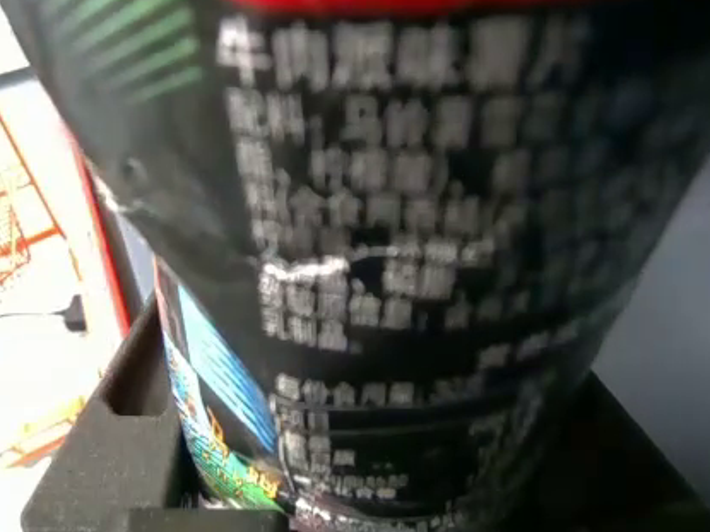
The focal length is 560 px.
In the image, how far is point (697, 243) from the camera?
0.29 meters

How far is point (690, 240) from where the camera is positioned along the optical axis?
29.0 centimetres

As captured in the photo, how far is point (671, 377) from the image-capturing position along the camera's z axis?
0.798 feet

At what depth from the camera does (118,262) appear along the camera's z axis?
0.901 feet

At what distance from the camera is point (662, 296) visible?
0.27 metres

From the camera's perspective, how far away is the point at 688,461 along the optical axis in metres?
0.22

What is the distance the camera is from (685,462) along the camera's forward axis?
0.723ft
